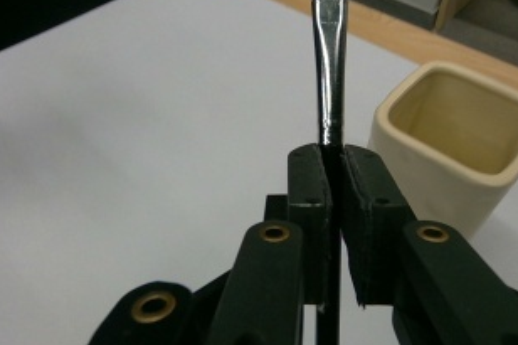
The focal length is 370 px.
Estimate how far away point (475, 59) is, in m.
0.432
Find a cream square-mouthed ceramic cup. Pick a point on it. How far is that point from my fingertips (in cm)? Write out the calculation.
Where the fingertips would meet: at (327, 181), depth: about 11.2 cm
Cream square-mouthed ceramic cup: at (458, 128), depth: about 25.5 cm
Forward = object depth - fingertip depth = 25.5 - 11.2 = 14.3 cm
Right of the fingertips: about 10.3 cm
Down from the fingertips: about -2.6 cm
Total distance = sqrt(forward^2 + right^2 + down^2) = sqrt(14.3^2 + 10.3^2 + (-2.6)^2) = 17.8 cm
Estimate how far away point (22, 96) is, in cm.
38.1
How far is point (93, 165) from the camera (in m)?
0.321
